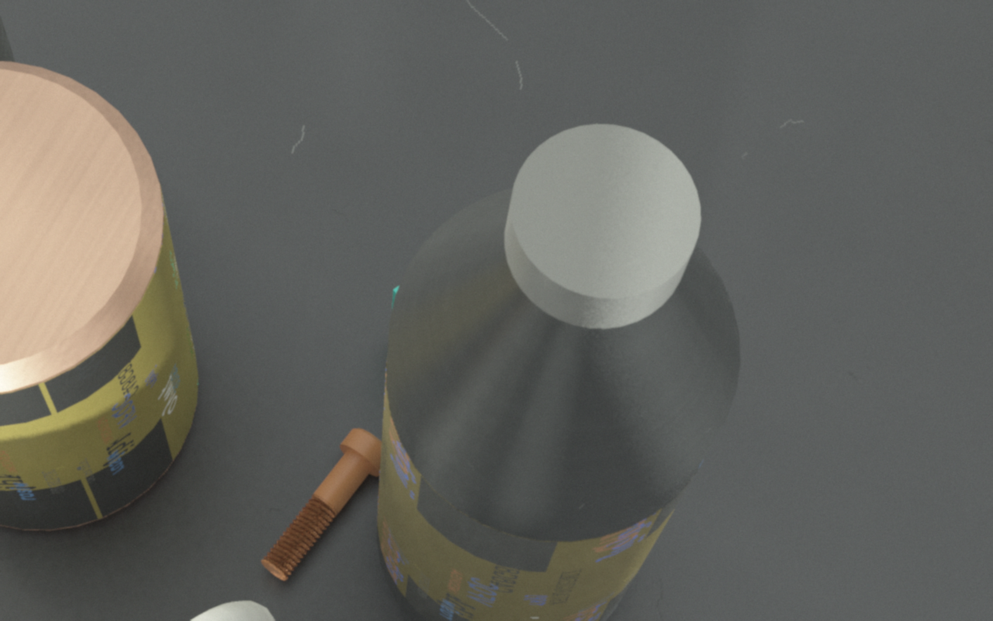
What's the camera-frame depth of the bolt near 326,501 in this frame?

47.3 centimeters.

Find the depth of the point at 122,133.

39.7 centimeters.

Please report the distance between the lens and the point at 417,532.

40.2 centimeters.

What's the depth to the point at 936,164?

53.1 centimeters.

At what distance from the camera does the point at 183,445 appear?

48.6 centimeters.

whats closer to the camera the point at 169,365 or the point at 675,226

The point at 675,226.

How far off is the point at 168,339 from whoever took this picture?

42.4 centimeters.

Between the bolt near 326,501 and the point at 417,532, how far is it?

7.6 centimeters.

